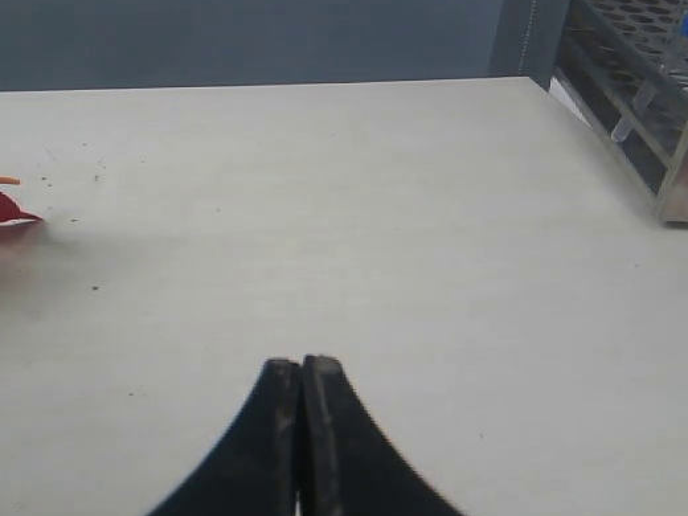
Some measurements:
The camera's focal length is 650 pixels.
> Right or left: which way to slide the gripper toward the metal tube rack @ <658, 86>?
In the photo, the metal tube rack @ <658, 86> is found to the right of the gripper.
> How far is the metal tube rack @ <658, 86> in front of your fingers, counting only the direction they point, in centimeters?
Ignoring sideways offset, the metal tube rack @ <658, 86> is ahead of the fingertips along the gripper's axis by 36.2 centimeters.
